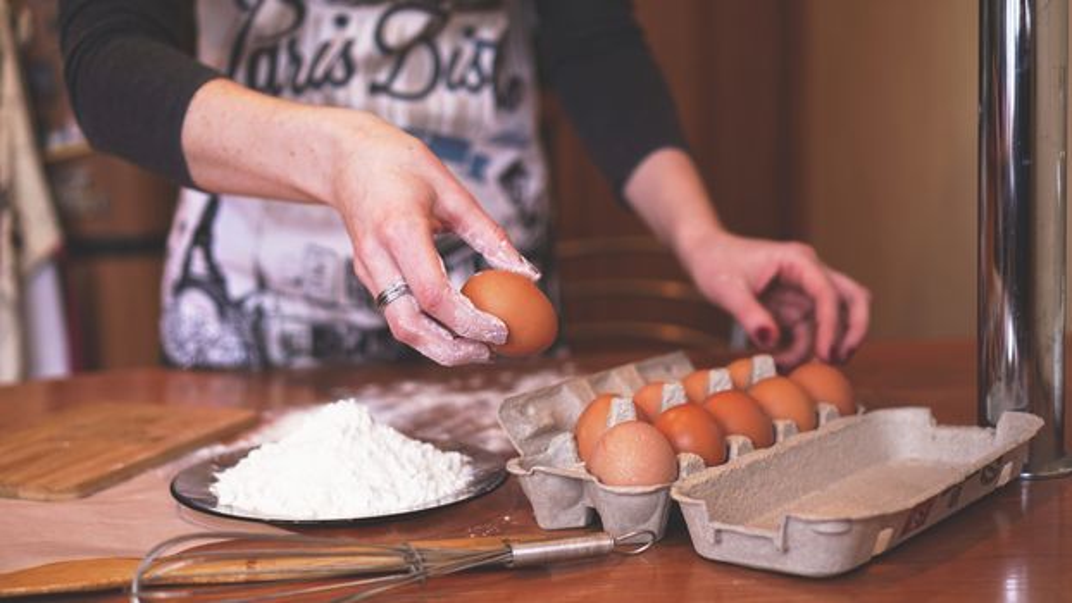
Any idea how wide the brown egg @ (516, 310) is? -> 4.3 cm
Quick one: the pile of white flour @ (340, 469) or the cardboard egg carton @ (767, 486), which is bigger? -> the cardboard egg carton
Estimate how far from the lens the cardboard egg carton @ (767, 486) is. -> 96.5 cm
